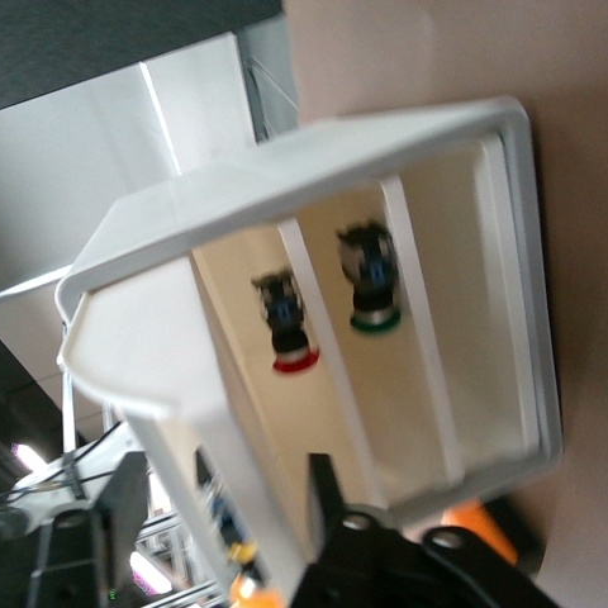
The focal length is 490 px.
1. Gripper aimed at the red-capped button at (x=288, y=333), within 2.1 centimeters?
no
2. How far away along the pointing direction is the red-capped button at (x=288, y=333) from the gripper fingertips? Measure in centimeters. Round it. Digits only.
22
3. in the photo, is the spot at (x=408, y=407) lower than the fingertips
no
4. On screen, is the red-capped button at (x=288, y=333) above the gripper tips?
yes
